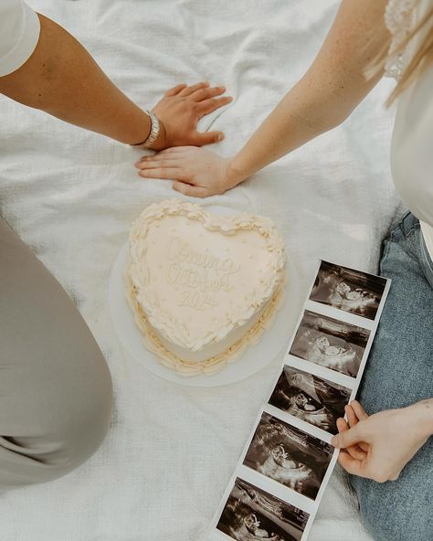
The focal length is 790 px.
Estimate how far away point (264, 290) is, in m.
1.07
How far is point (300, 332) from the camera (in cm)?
114.5
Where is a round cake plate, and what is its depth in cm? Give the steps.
Location: (231, 370)
Edge pixels: (112, 321), (288, 341)
Size in pixels = sqrt((288 - 112)^2 + (341 - 321)^2) = 177 px
Real size: about 25.0 cm
Depth = focal length * real size / size in pixels = 790 * 25.0 / 177 = 111.6 cm
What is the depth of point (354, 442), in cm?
105.6
